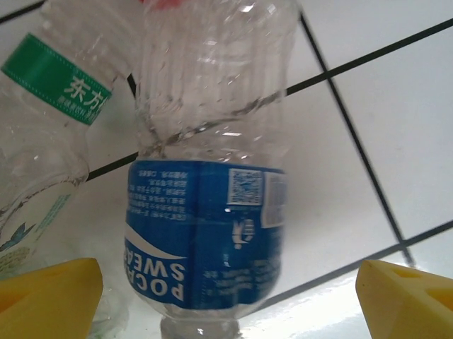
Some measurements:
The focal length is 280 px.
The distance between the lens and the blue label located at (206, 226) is 0.086 meters.
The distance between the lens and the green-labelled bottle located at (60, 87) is 0.108 meters.
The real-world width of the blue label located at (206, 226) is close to 0.055 meters.
